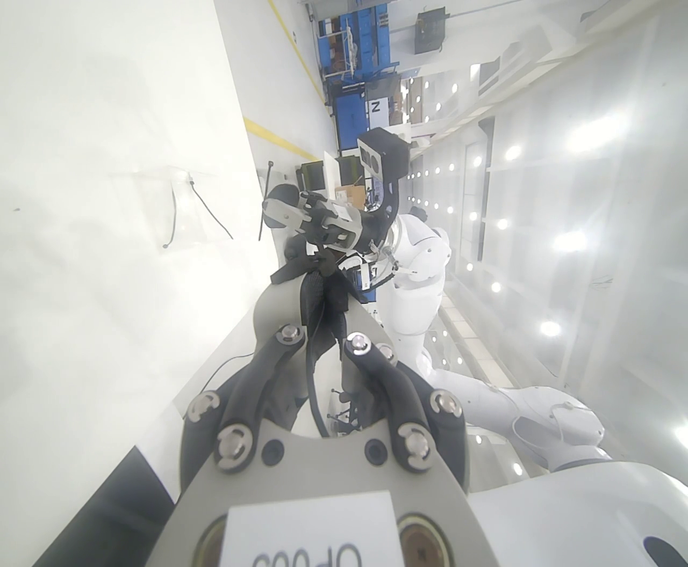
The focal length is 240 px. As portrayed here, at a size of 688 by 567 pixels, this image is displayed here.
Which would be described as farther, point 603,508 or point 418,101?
point 418,101

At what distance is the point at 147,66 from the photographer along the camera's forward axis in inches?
11.58

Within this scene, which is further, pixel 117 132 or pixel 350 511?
pixel 117 132

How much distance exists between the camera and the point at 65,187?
206 millimetres

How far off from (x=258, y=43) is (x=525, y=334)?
5.94 m

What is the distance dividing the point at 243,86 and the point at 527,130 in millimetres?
4848

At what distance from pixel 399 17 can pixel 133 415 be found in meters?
6.16

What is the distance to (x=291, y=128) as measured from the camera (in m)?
2.98

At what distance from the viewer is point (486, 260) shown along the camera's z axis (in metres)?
5.32

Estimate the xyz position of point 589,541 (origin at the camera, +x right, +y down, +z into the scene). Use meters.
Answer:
(0.274, 0.275, 0.253)

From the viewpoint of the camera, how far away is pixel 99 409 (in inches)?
8.58

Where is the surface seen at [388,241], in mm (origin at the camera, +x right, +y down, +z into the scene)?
(80, -55, 331)

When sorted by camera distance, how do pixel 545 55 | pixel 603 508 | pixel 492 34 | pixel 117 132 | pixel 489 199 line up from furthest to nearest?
1. pixel 489 199
2. pixel 492 34
3. pixel 545 55
4. pixel 603 508
5. pixel 117 132

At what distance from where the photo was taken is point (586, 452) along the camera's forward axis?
0.40m

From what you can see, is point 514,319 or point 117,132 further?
point 514,319

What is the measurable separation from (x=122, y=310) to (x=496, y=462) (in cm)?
609.8

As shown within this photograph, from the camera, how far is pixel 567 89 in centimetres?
359.0

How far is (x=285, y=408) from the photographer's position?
8.6 cm

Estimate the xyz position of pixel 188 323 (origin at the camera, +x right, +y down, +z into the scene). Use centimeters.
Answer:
(-19.4, 5.7, 32.8)

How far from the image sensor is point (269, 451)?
0.206ft

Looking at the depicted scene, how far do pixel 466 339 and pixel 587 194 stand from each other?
3433 mm

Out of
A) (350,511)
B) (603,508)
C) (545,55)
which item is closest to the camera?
(350,511)
